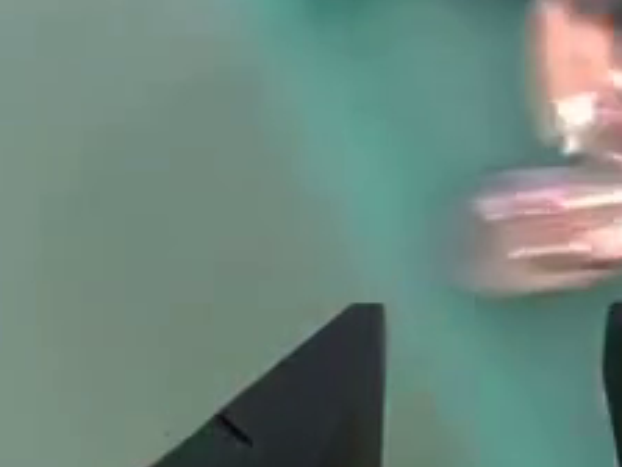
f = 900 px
> What's the camera depth reading for pixel column 79, row 326? Give it in centimeters. Roughly is fine.
Pixel column 79, row 326 sits about 23 centimetres away.
> What's the camera depth reading for pixel column 481, row 134? Give it in centimeters. Roughly is fine.
Pixel column 481, row 134 sits about 22 centimetres away.
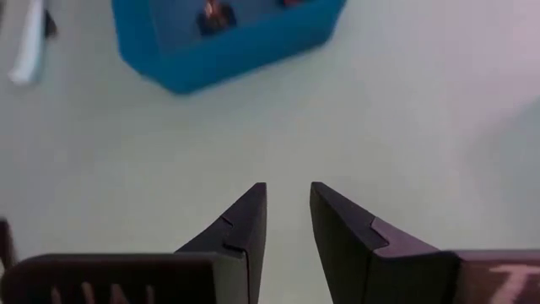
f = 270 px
> What's the camera depth reading for pixel column 357, row 29? Give it in centimeters. Roughly is fine.
Pixel column 357, row 29 sits about 26 centimetres away.
> What's the camera depth reading for pixel column 16, row 115? Give it in centimeters. Roughly is fine.
Pixel column 16, row 115 sits about 28 centimetres away.
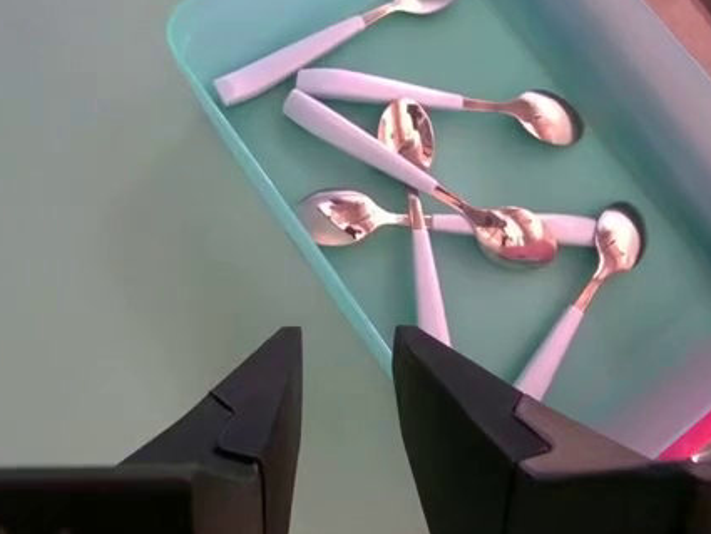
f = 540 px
> What's the camera depth reading for pixel column 235, row 315? Give it in centimeters. Roughly is fine.
Pixel column 235, row 315 sits about 26 centimetres away.
> What's the camera depth reading for pixel column 450, row 372? Give it in centimeters. Roughly is fine.
Pixel column 450, row 372 sits about 9 centimetres away.
